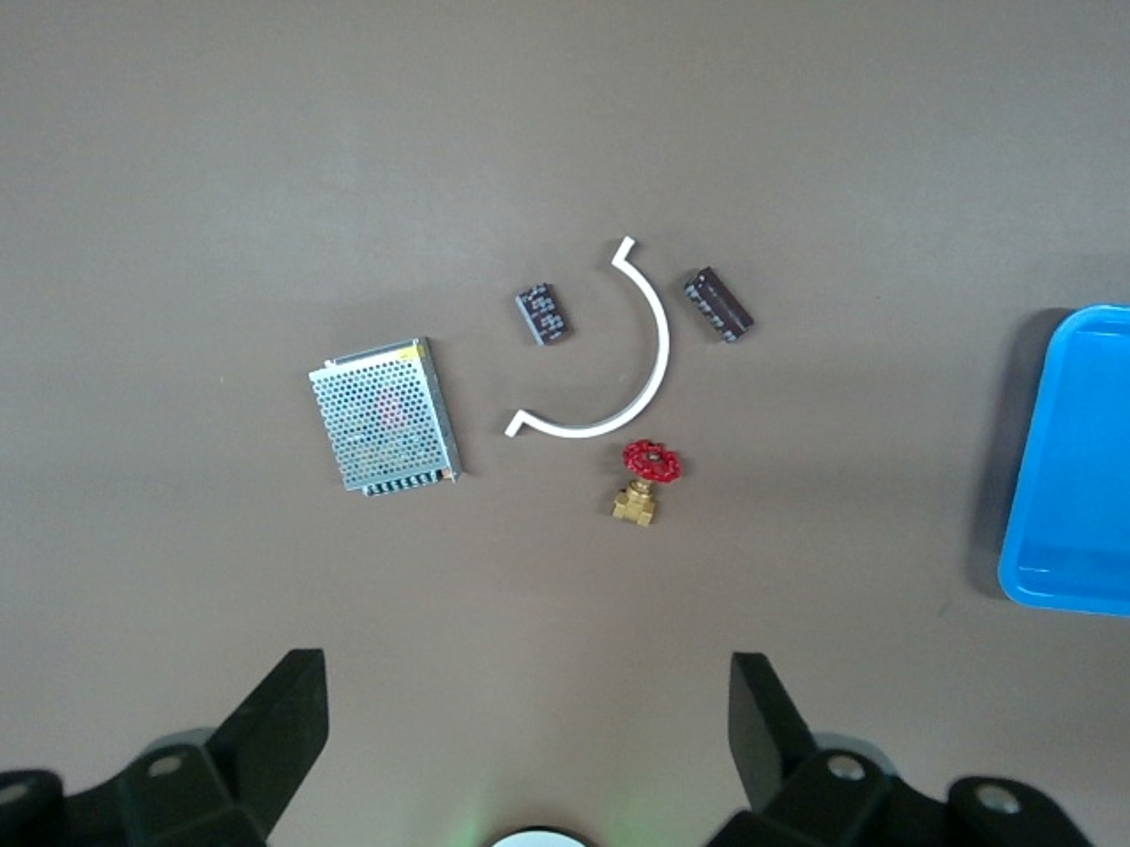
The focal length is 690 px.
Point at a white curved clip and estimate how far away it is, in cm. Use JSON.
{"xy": [602, 427], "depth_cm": 59.4}
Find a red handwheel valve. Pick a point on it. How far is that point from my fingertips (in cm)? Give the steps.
Where the fingertips would meet: pixel (527, 689), depth ≈ 16.4 cm
Red handwheel valve: pixel (648, 459), depth ≈ 58.9 cm
Ahead = object depth - fingertip depth = 58.9 - 16.4 = 42.5 cm
Right of the fingertips ≈ 7.7 cm
Down from the fingertips ≈ -3.8 cm
Distance = sqrt(ahead^2 + right^2 + down^2) = sqrt(42.5^2 + 7.7^2 + (-3.8)^2) = 43.4 cm
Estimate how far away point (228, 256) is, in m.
0.61
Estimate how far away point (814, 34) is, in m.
0.54
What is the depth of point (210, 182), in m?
0.59
